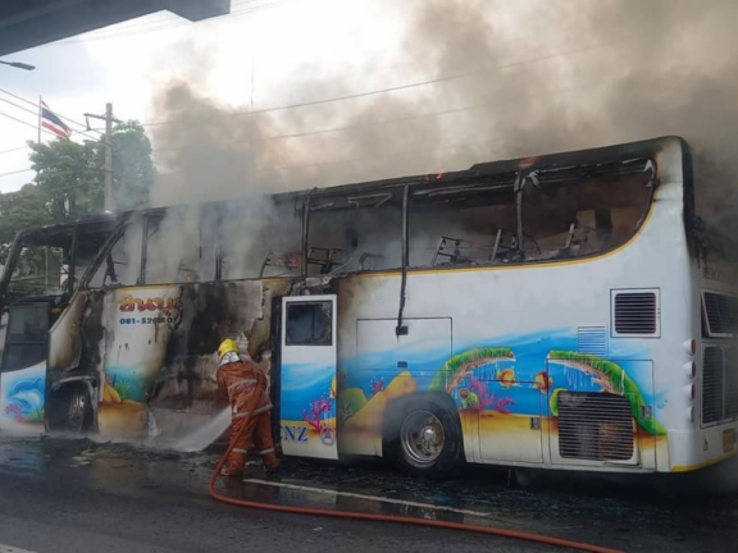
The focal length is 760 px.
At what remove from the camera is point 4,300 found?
10734mm

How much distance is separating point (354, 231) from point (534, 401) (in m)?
2.91

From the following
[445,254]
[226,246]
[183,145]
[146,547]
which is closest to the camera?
[146,547]

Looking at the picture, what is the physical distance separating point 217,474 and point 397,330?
7.03 ft

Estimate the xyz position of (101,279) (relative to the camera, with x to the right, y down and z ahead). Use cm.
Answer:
(-344, 4, 997)

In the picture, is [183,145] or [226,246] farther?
[183,145]

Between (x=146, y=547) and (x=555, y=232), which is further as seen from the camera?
(x=555, y=232)

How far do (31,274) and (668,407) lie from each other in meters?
8.67

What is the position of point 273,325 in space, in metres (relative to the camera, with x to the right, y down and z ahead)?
(-1.03, 0.53, 8.27)

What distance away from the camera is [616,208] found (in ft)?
21.9

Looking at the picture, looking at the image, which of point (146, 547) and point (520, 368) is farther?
point (520, 368)

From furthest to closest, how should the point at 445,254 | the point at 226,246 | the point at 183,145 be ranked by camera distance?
1. the point at 183,145
2. the point at 226,246
3. the point at 445,254

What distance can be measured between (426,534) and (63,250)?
7405 mm

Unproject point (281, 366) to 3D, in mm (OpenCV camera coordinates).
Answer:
(-933, 964, 8145)

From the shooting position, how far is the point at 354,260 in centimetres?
826

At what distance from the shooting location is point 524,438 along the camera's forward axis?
6597 millimetres

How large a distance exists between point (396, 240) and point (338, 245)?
2.76ft

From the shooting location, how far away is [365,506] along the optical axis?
20.7 feet

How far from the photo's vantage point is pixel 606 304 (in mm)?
6263

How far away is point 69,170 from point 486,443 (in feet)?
74.9

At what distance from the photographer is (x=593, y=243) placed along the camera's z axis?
6.58m

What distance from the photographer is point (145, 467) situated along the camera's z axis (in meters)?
8.25

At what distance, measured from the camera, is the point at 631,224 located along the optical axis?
639cm
